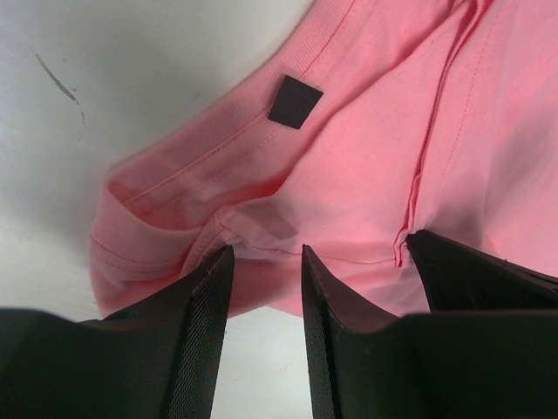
point (463,190) distance from lens = 19.4 cm
dist point (463,190) to point (160,20) = 17.5 cm
3D distance between point (233,175) and point (523,237) = 29.6 cm
more distant of point (203,376) / point (233,175) = point (233,175)
